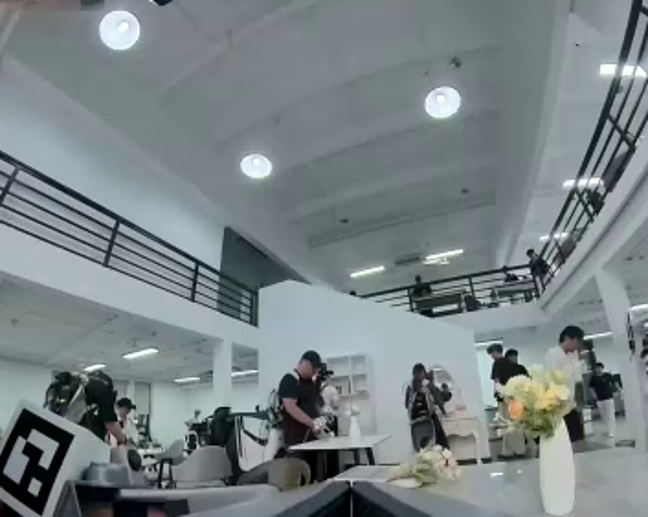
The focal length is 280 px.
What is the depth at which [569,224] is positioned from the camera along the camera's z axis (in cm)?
360.7

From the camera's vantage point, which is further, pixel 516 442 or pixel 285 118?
pixel 285 118

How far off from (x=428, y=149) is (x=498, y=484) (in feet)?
17.655

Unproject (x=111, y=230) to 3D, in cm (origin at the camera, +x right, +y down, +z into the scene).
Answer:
(-294.4, -54.9, 355.4)

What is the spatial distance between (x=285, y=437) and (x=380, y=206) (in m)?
5.184

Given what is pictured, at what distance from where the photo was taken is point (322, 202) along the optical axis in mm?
6025

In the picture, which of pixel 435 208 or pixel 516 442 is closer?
pixel 516 442

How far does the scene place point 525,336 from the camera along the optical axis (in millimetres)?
4305

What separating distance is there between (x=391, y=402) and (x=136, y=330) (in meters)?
4.309

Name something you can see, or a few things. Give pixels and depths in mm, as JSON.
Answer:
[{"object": "vase", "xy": [557, 468], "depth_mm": 315}]

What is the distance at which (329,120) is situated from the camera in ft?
15.250

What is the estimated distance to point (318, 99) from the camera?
4.379 m

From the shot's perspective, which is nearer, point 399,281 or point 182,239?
point 182,239

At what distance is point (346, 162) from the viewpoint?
17.336 feet

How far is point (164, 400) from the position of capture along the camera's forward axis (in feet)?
18.056

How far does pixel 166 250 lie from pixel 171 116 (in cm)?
216.5

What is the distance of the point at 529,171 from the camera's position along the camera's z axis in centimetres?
439.3

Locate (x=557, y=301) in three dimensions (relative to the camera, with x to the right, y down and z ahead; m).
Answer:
(3.997, 0.503, 3.832)
